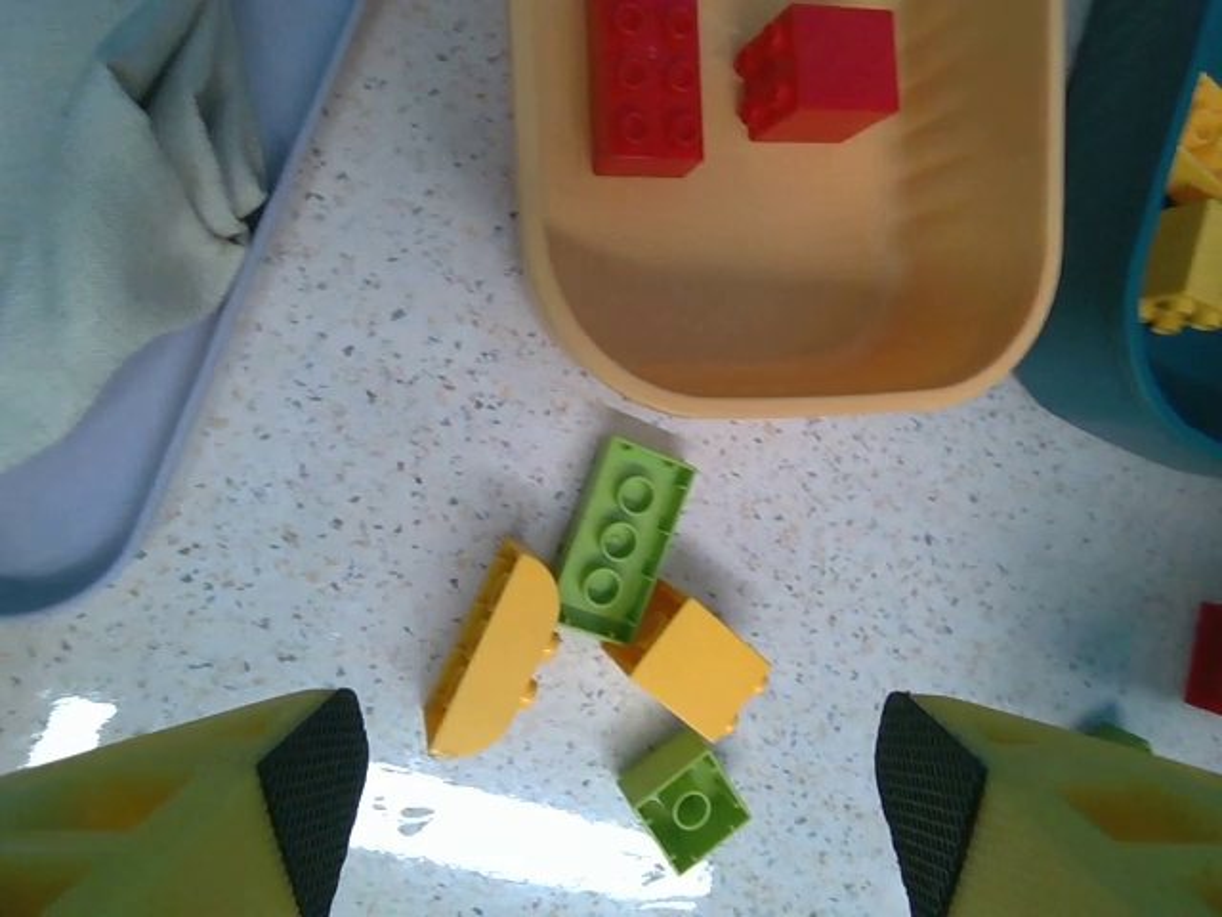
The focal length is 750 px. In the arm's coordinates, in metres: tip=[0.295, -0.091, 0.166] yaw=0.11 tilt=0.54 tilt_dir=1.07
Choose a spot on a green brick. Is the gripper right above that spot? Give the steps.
Green brick: pixel (638, 488)
Going straight down, the gripper lands at: (468, 544)
Error right in the picture ≈ 0.055 m
Error up in the picture ≈ 0.018 m
Picture right, in the arm's axes = (cos(yaw), sin(yaw)) = (cos(0.11), sin(0.11)) = (0.994, 0.110)
Picture up, in the arm's axes = (-sin(yaw), cos(yaw)) = (-0.110, 0.994)
Move = error right × picture right + error up × picture up = 0.055 × (0.994, 0.110) + 0.018 × (-0.110, 0.994) = (0.053, 0.024) m
New position = tip + move = (0.295, -0.091) + (0.053, 0.024) = (0.348, -0.067) m
Distance to move = √(0.053² + 0.024²) = 0.058 m
Lined up (within 0.02 m)? 0.058 ≥ 0.02, so no
